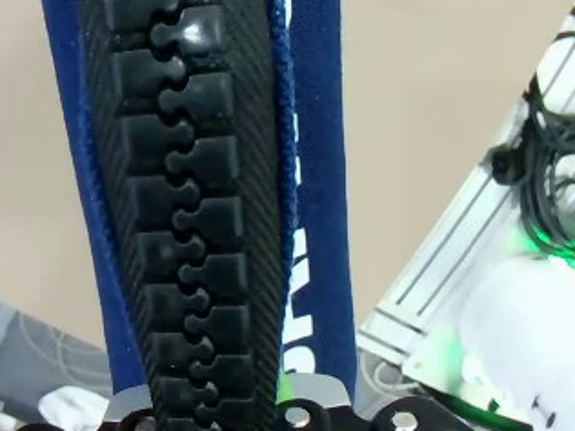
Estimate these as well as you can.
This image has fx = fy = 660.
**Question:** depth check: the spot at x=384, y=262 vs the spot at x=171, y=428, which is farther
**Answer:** spot at x=384, y=262

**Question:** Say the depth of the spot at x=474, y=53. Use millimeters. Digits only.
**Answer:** 441

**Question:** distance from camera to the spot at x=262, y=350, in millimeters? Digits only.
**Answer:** 85

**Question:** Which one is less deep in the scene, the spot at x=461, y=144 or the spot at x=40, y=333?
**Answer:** spot at x=461, y=144

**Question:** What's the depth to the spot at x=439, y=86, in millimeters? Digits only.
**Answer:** 445

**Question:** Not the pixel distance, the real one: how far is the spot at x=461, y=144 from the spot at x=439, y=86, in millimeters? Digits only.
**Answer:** 47

